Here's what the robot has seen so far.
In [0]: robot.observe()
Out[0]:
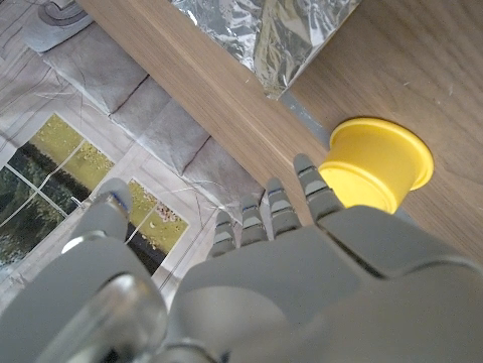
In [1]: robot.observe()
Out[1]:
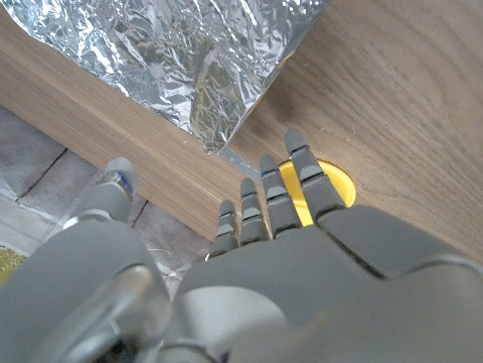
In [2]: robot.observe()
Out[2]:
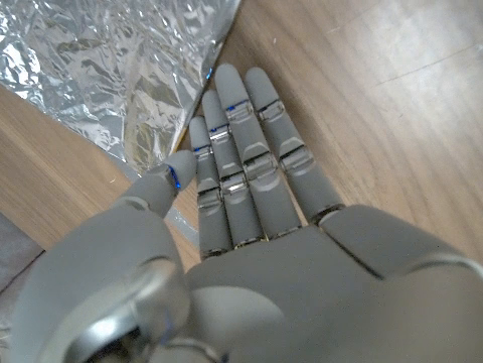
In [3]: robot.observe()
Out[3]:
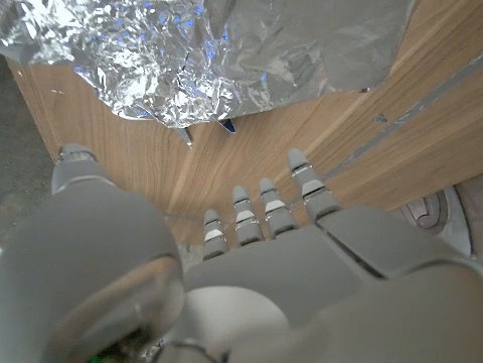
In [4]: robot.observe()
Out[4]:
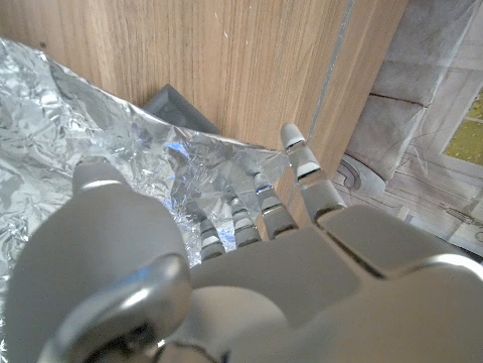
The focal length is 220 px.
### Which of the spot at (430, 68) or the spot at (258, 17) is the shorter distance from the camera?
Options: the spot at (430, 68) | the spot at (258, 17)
the spot at (258, 17)

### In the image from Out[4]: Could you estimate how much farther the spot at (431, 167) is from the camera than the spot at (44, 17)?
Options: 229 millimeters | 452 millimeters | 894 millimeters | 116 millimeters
452 millimeters

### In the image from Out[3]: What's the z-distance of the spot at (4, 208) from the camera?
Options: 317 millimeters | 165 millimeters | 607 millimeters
607 millimeters

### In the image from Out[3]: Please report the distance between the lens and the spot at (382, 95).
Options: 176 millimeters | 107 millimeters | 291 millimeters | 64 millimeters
291 millimeters

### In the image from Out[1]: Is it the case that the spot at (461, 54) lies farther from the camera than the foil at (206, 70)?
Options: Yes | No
No

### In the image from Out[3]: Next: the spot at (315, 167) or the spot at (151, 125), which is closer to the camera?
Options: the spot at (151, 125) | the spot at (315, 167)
the spot at (151, 125)

